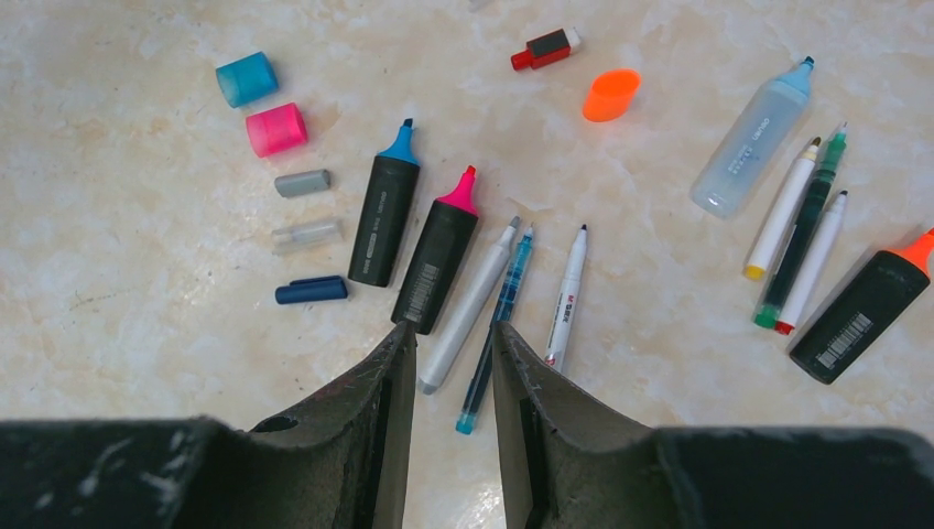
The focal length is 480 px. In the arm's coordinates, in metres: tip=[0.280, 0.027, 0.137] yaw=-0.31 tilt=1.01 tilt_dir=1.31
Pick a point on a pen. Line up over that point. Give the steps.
Pen: pixel (523, 248)
Spot straight below the gripper: (475, 335)
Error right in the picture ≈ 0.028 m
Error up in the picture ≈ 0.048 m
Picture right, in the arm's axes = (cos(yaw), sin(yaw)) = (cos(-0.31), sin(-0.31)) = (0.952, -0.305)
Picture up, in the arm's axes = (-sin(yaw), cos(yaw)) = (0.305, 0.952)
Move = error right × picture right + error up × picture up = 0.028 × (0.952, -0.305) + 0.048 × (0.305, 0.952) = (0.041, 0.037) m
Goal = tip + move = (0.280, 0.027) + (0.041, 0.037) = (0.321, 0.064) m
Length of the move = √(0.041² + 0.037²) = 0.055 m
Already lined up (within 0.02 m)? 0.055 ≥ 0.02, so no
